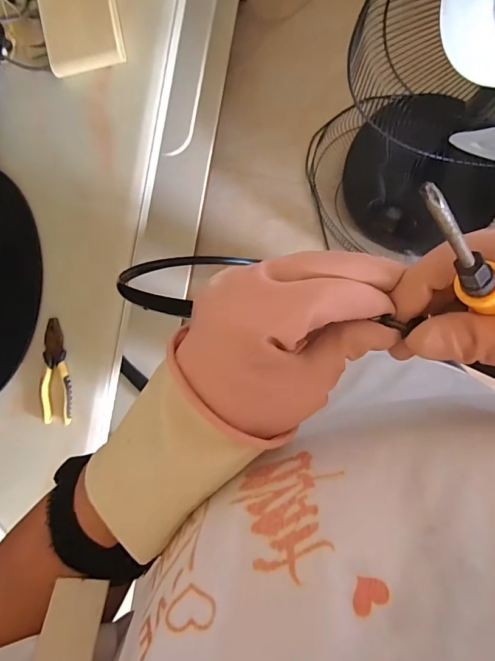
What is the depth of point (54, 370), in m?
0.76
